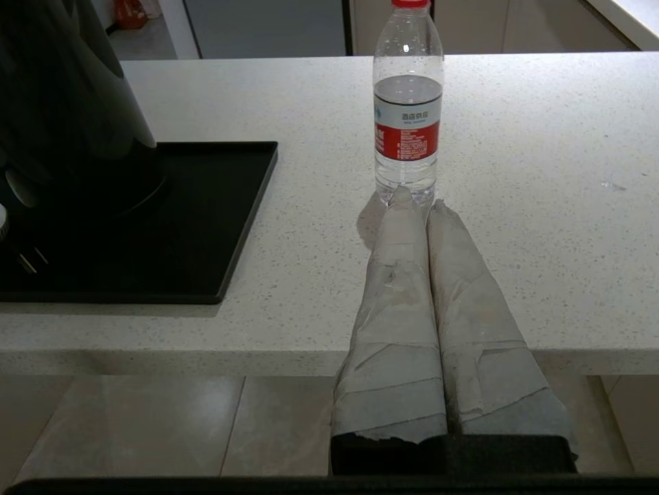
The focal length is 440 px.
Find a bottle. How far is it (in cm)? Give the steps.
Location: (407, 62)
Opposite edges: (374, 102), (441, 102)
Size in pixels = 441 - 374 = 67 px
Physical size ≈ 6.0 cm
Distance = focal length * physical size / size in pixels = 440 * 6.0 / 67 = 39.4 cm
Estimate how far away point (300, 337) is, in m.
0.355
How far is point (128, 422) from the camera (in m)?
1.140
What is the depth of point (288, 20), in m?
1.705
